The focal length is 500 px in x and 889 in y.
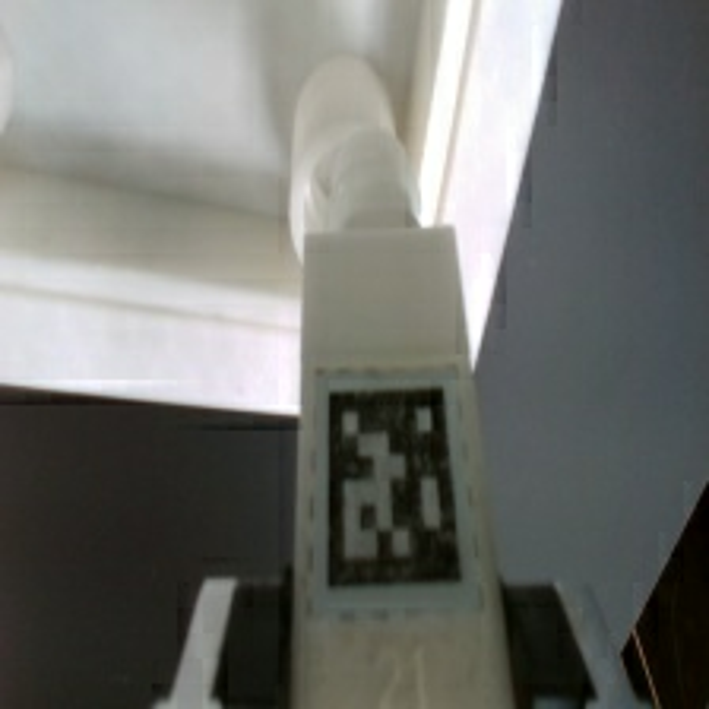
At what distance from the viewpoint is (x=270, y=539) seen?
0.24m

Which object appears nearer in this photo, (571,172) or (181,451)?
(571,172)

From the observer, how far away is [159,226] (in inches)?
6.14

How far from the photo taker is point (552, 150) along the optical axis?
0.17 meters

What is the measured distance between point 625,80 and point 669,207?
0.04 metres

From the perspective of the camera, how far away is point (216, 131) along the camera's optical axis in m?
0.16

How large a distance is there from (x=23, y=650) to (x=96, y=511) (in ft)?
0.26

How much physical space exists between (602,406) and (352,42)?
14.7 centimetres

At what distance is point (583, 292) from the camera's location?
0.650 ft

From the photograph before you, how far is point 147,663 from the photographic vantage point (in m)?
0.26

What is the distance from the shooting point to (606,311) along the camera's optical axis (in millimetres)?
203

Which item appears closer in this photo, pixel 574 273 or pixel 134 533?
pixel 574 273

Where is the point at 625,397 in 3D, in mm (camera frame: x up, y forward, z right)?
(-12, 222, 117)

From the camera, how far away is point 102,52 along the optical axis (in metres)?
0.14

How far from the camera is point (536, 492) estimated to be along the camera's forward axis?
0.24 meters

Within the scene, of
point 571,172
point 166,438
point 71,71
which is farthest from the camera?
point 166,438

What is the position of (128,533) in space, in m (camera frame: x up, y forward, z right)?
(-0.047, 0.226, -0.104)

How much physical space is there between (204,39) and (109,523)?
13.9cm

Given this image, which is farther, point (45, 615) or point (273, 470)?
point (45, 615)

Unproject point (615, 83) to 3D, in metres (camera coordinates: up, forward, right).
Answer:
(0.050, 0.167, 0.085)

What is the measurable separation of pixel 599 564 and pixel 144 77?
0.25 m

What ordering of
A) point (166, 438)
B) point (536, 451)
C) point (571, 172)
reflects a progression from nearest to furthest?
point (571, 172)
point (166, 438)
point (536, 451)

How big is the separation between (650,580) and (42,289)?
29.4 centimetres
